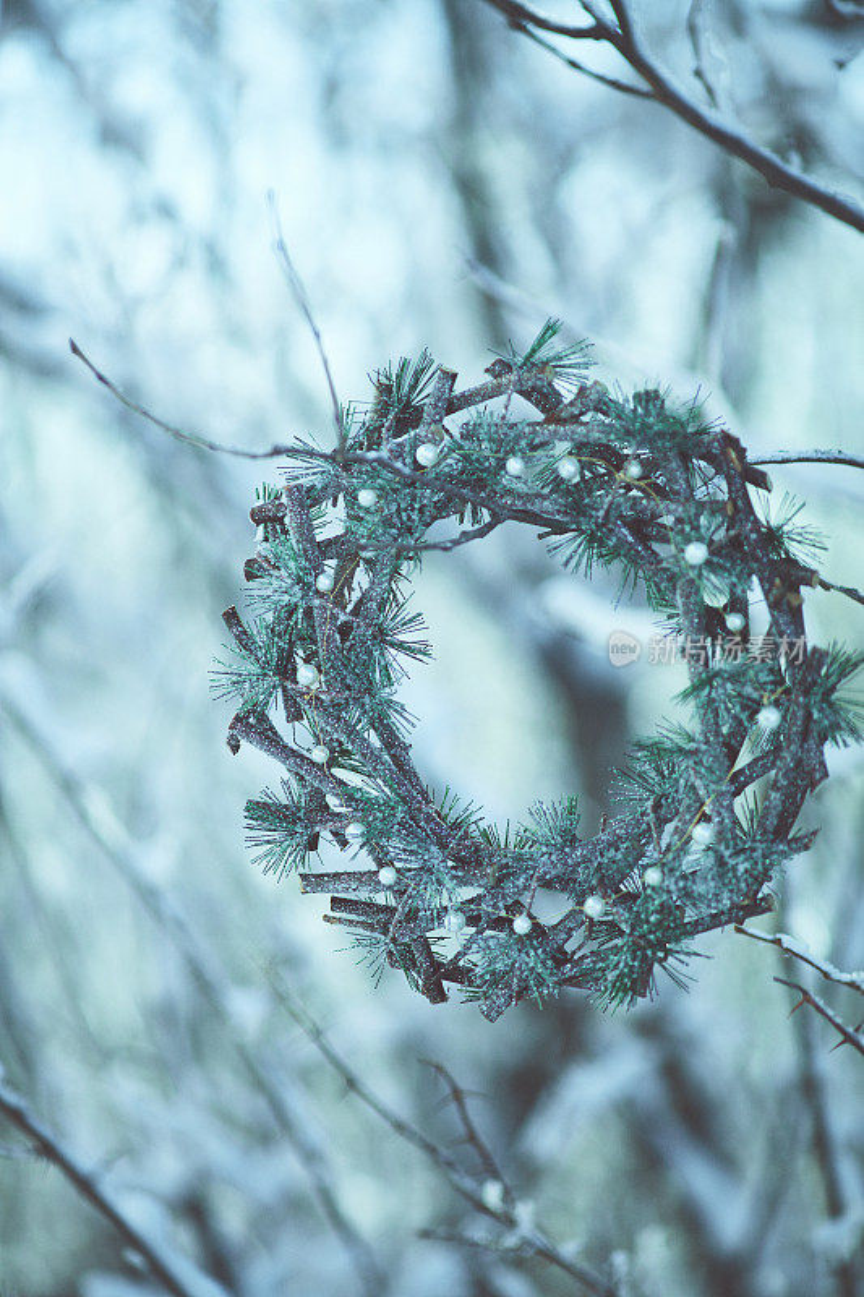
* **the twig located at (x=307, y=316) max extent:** 0.117 m
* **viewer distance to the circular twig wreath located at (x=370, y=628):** 0.526 m
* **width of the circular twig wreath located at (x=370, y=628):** 0.318 m
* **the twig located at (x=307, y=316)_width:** 0.003 m
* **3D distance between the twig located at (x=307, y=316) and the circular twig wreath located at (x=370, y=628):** 0.150 m
